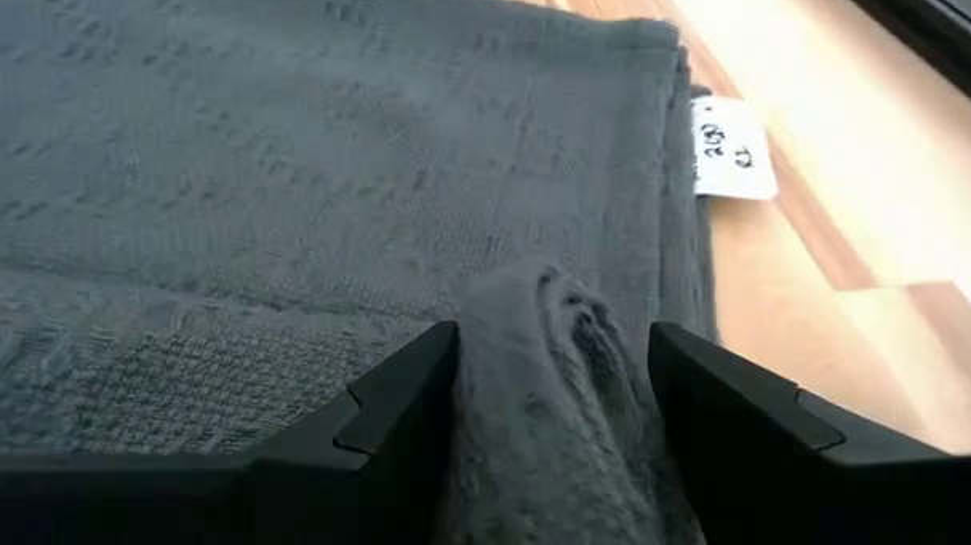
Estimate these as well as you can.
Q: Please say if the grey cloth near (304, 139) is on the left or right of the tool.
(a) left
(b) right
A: a
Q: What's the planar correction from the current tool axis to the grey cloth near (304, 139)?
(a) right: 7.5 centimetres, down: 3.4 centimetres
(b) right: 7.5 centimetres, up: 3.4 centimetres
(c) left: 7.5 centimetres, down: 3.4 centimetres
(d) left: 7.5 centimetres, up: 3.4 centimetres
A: d
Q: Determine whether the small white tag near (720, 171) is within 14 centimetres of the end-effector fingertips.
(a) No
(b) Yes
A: b
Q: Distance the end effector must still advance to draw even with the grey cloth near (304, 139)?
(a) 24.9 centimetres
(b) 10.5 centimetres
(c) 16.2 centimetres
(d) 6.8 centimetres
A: d
